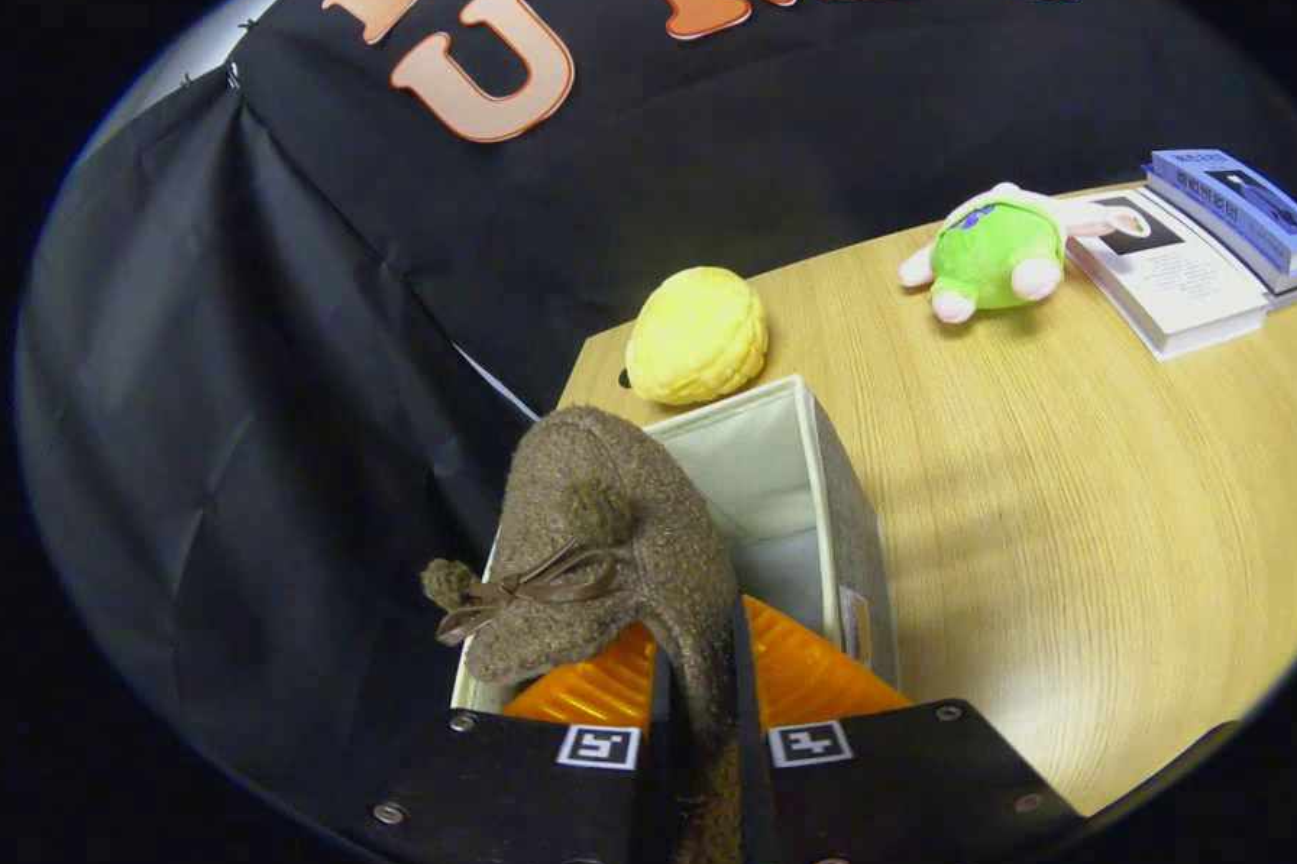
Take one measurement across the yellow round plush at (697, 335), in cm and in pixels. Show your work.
Physical size ~ 13.5 cm
Edges: (631, 335), (766, 335)
Apparent size = 766 - 631 = 135 px
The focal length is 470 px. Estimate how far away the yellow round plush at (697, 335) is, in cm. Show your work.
Distance = focal length * physical size / apparent size = 470 * 13.5 / 135 = 47.0 cm
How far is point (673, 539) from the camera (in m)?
0.135
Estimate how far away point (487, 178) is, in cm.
63.3
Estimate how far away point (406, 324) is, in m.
0.722
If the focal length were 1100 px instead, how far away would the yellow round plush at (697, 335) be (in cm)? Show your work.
Distance = focal length * physical size / apparent size = 1100 * 13.5 / 135 = 110.0 cm
